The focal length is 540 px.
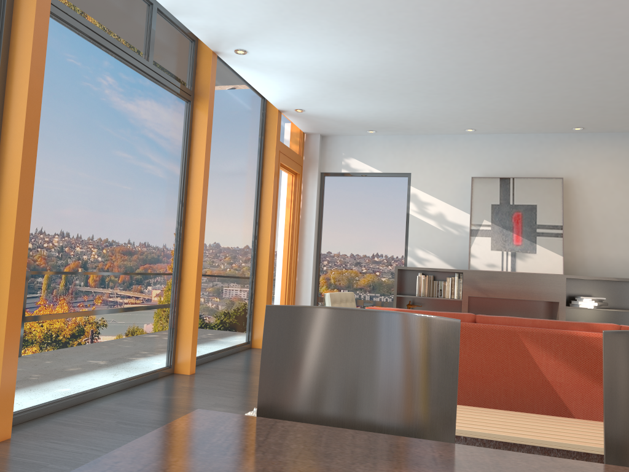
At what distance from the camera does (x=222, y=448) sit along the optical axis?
1.04m

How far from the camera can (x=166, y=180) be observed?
5.00 m

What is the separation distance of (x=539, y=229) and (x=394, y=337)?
6619mm

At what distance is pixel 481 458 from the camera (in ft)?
3.50

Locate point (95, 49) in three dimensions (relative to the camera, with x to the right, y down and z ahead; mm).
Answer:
(-1606, -1333, 3996)

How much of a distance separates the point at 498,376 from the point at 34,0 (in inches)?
136

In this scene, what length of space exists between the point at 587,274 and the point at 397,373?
275 inches

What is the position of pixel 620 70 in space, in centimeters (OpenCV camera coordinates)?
(297, -156, 529)

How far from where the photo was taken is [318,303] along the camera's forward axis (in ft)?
27.7

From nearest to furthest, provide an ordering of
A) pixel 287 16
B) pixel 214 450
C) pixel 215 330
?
1. pixel 214 450
2. pixel 287 16
3. pixel 215 330

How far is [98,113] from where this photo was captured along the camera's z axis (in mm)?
4055

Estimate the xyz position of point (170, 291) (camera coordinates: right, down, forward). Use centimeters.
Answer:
(-136, 57, 513)

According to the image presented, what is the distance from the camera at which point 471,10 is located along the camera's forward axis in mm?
4268

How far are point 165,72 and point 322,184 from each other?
398 cm

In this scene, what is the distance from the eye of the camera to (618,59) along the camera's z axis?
5.03 m

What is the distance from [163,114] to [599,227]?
232 inches

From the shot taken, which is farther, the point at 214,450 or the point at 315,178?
the point at 315,178

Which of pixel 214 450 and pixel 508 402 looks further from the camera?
pixel 508 402

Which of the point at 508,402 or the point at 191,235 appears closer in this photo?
the point at 508,402

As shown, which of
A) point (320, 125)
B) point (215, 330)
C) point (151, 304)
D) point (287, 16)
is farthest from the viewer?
point (320, 125)

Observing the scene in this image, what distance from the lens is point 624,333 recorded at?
120 centimetres

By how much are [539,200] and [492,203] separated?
2.02 ft

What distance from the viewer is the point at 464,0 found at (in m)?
4.12
